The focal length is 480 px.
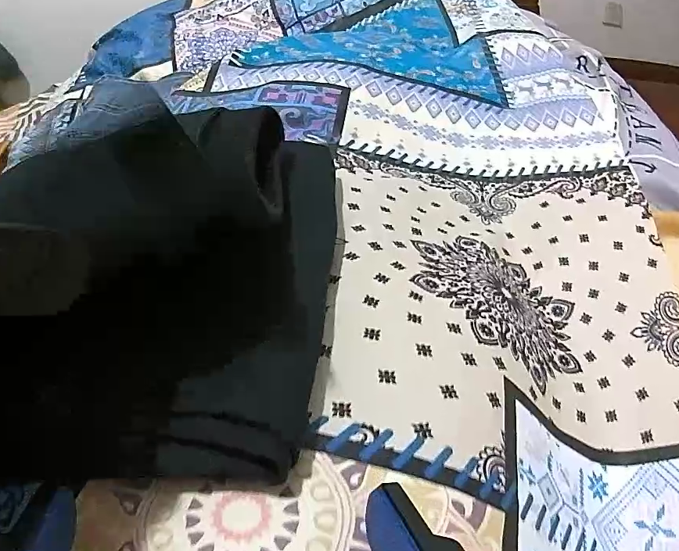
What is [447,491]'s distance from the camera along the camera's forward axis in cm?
13.2

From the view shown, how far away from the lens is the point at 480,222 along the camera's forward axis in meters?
0.310

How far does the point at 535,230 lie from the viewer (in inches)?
11.81

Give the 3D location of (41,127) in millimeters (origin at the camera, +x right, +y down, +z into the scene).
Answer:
(-426, -247, 609)

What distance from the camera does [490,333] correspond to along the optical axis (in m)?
0.203

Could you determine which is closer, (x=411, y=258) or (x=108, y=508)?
(x=108, y=508)

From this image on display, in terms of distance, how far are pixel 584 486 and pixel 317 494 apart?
0.431 ft

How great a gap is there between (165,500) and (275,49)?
436 mm

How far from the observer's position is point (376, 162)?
35.0 centimetres

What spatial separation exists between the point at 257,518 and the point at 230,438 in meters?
0.023

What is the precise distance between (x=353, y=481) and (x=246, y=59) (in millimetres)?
413

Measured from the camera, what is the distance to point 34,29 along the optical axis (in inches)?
51.97

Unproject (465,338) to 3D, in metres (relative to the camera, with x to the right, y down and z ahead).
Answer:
(0.052, 0.024, 0.193)

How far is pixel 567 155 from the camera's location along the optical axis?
34.2 centimetres

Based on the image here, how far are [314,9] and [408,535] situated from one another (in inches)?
28.21

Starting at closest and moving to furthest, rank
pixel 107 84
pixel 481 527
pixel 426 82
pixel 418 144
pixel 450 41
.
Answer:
pixel 481 527 → pixel 418 144 → pixel 426 82 → pixel 450 41 → pixel 107 84

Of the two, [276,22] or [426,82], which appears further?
[276,22]

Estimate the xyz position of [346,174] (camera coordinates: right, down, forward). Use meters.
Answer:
(0.006, -0.065, 0.311)

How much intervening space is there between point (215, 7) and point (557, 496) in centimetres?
80.3

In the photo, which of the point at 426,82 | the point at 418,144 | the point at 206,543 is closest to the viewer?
the point at 206,543

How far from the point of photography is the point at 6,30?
1297 millimetres

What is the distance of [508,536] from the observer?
0.130 metres

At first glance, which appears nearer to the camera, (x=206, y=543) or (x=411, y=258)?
(x=206, y=543)
